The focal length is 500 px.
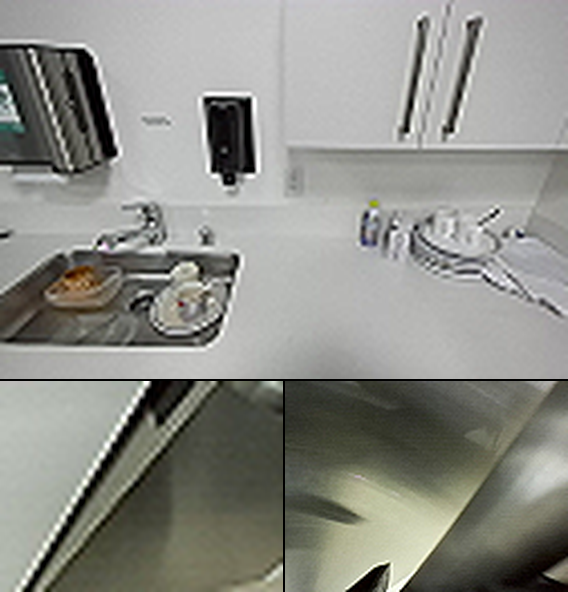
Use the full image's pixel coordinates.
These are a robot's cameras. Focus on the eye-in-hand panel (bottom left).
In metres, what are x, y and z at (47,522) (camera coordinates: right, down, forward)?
(-0.098, 0.037, 0.571)

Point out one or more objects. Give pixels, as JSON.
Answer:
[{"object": "dishwasher", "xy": [219, 489]}]

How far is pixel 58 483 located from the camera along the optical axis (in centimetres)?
50.5

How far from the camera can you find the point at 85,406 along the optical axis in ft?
1.355

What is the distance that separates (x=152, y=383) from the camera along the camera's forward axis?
0.426m

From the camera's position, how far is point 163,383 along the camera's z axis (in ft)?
1.381

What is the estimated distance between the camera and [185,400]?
1.373 feet

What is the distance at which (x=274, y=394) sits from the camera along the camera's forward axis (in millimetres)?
403

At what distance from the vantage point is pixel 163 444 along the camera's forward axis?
0.459 meters

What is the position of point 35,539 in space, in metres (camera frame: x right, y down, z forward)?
(-0.115, 0.057, 0.602)

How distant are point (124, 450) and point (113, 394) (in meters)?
0.089

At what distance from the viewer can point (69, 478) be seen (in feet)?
1.643
